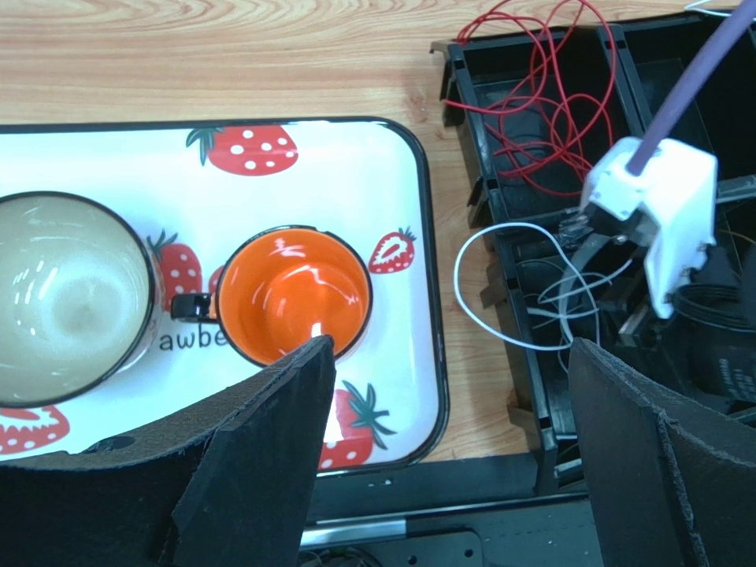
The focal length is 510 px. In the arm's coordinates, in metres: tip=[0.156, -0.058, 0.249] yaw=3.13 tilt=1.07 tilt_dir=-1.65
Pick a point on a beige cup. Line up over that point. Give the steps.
Beige cup: at (50, 270)
Where the gripper would land: (412, 373)
Error right in the picture ≈ -0.245 m
Error up in the picture ≈ 0.064 m
Picture right, in the arm's axes = (cos(yaw), sin(yaw)) = (cos(3.13), sin(3.13)) = (-1.000, 0.012)
Picture up, in the arm's axes = (-sin(yaw), cos(yaw)) = (-0.012, -1.000)
Move = error right * picture right + error up * picture up = -0.245 * (-1.000, 0.012) + 0.064 * (-0.012, -1.000) = (0.244, -0.067) m
Goal = tip + move = (0.156, -0.058) + (0.244, -0.067) = (0.400, -0.125) m
Distance to move = sqrt(0.244^2 + (-0.067)^2) = 0.253 m
Lined up to begin with (within 0.02 m)? 0.253 >= 0.02, so no
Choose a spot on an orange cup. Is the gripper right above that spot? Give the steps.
Orange cup: at (294, 292)
Where the gripper would land: (412, 373)
Error right in the picture ≈ -0.087 m
Error up in the picture ≈ 0.057 m
Picture right, in the arm's axes = (cos(yaw), sin(yaw)) = (cos(3.13), sin(3.13)) = (-1.000, 0.012)
Picture up, in the arm's axes = (-sin(yaw), cos(yaw)) = (-0.012, -1.000)
Move = error right * picture right + error up * picture up = -0.087 * (-1.000, 0.012) + 0.057 * (-0.012, -1.000) = (0.086, -0.058) m
Goal = tip + move = (0.156, -0.058) + (0.086, -0.058) = (0.242, -0.116) m
Distance to move = sqrt(0.086^2 + (-0.058)^2) = 0.104 m
Lined up (within 0.02 m)? 0.104 >= 0.02, so no
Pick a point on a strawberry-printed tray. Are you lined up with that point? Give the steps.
Strawberry-printed tray: at (207, 182)
Where the gripper would land: (412, 373)
Error right in the picture ≈ -0.160 m
Error up in the picture ≈ 0.142 m
Picture right, in the arm's axes = (cos(yaw), sin(yaw)) = (cos(3.13), sin(3.13)) = (-1.000, 0.012)
Picture up, in the arm's axes = (-sin(yaw), cos(yaw)) = (-0.012, -1.000)
Move = error right * picture right + error up * picture up = -0.160 * (-1.000, 0.012) + 0.142 * (-0.012, -1.000) = (0.158, -0.144) m
Goal = tip + move = (0.156, -0.058) + (0.158, -0.144) = (0.314, -0.202) m
Distance to move = sqrt(0.158^2 + (-0.144)^2) = 0.214 m
Lined up (within 0.02 m)? 0.214 >= 0.02, so no
